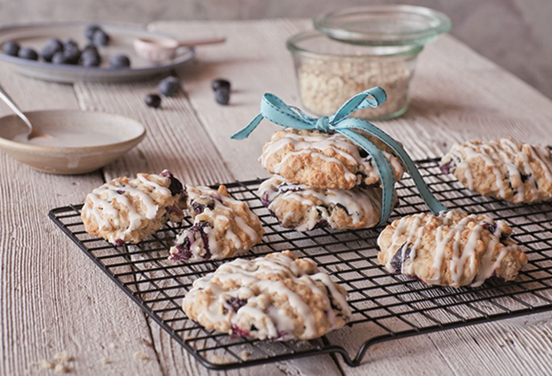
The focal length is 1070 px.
Input: Work out how long the glass jar lid is.
Output: about 10.6 cm
Input: Longest visible extent of the glazed oat scone located at x=268, y=298?
Output: about 7.7 cm
Input: whats closer to the camera the glazed oat scone located at x=268, y=298 or the glass jar
Output: the glazed oat scone
